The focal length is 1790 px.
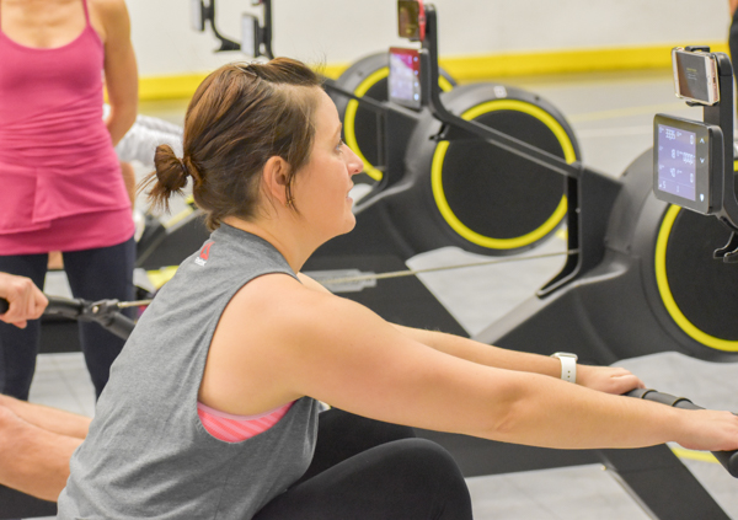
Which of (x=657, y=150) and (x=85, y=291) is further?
(x=85, y=291)

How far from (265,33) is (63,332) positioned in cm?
231

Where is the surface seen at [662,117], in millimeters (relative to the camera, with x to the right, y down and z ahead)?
(527, -256, 3212)

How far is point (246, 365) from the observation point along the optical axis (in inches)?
88.1

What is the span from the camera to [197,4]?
9.26m

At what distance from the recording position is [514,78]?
20.0 meters

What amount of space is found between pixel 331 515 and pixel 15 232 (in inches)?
75.6

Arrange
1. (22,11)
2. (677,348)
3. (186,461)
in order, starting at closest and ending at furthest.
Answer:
(186,461), (22,11), (677,348)

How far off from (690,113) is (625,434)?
37.6 ft

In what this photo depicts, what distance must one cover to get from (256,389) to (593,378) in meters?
0.96

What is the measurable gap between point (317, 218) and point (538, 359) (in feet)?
2.54

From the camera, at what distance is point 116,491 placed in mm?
2357

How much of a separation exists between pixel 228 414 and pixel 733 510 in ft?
7.74

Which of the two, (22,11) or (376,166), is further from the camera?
(376,166)

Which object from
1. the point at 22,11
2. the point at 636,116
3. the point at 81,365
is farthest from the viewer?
the point at 636,116

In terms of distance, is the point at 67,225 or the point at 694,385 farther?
the point at 694,385

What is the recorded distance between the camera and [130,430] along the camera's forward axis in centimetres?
237

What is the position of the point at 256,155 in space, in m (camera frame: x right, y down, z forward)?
(-0.15, -0.14, 2.43)

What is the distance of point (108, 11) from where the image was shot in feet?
14.1

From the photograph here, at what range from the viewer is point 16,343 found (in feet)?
14.1

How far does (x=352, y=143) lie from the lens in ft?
30.0

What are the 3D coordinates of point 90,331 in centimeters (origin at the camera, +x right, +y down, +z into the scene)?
(-70, 18, 446)

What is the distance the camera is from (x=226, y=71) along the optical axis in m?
2.50
